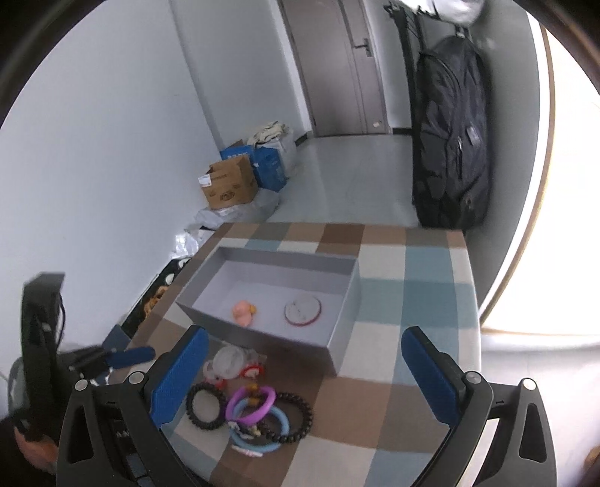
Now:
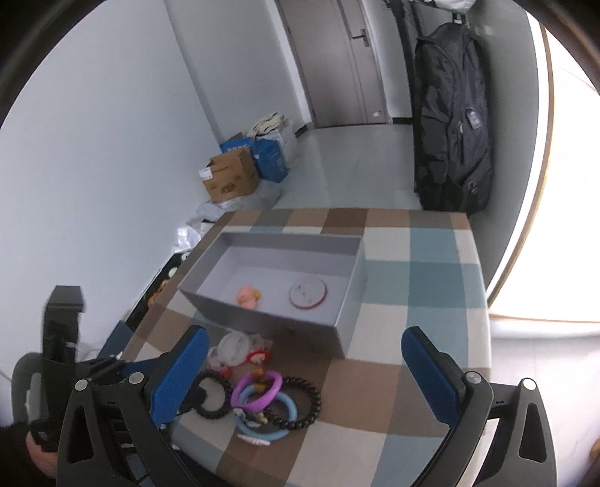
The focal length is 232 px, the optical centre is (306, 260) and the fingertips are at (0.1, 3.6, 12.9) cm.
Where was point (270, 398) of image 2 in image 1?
[264, 412]
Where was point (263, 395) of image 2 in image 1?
[257, 409]
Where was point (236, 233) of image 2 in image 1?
[233, 248]
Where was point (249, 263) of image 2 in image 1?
[246, 277]
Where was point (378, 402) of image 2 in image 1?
[368, 418]
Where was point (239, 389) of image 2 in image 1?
[234, 402]
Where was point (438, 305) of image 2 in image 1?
[431, 325]
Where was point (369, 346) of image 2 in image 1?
[361, 364]
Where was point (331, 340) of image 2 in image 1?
[323, 358]
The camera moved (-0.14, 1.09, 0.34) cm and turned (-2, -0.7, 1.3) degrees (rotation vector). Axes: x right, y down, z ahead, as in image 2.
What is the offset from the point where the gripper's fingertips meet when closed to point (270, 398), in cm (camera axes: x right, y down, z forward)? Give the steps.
In image 1: (264, 412)
Lens distortion: too large to triangulate
Depth ≈ 15.5 cm
Right of the camera ≈ -2.7 cm
Down from the camera ≈ 10.7 cm
Offset = (right, down, depth) - fingertips = (-2.7, 10.7, 15.5) - (0.1, 3.6, 12.9) = (-2.8, 7.1, 2.6) cm
If I closed now, would that point be between the fingertips? no
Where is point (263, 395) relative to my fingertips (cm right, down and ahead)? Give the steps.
In image 1: (257, 409)
Lens distortion: too large to triangulate
Depth ≈ 15.6 cm
Right of the camera ≈ -3.3 cm
Down from the camera ≈ 10.5 cm
Offset = (right, down, depth) - fingertips = (-3.3, 10.5, 15.6) - (0.1, 3.6, 12.9) = (-3.4, 6.9, 2.7) cm
If I closed now, would that point be between the fingertips? no
